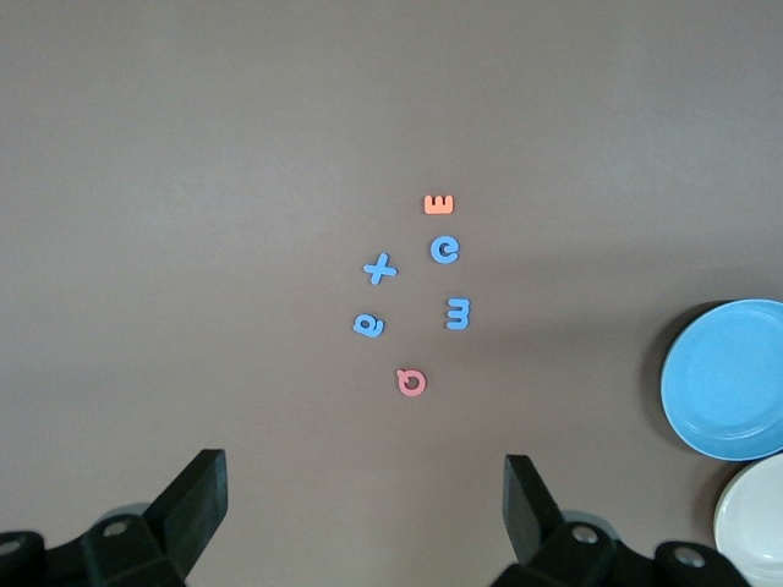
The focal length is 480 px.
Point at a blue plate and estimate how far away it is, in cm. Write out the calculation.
Location: (722, 379)
Opposite edges: (722, 306), (722, 459)
Apparent size = 459 - 306 = 153 px
True size ≈ 18.6 cm
Depth = focal length · true size / apparent size = 480 · 18.6 / 153 = 58.4 cm
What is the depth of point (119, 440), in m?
0.602
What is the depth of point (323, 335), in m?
0.577
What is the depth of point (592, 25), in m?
0.518
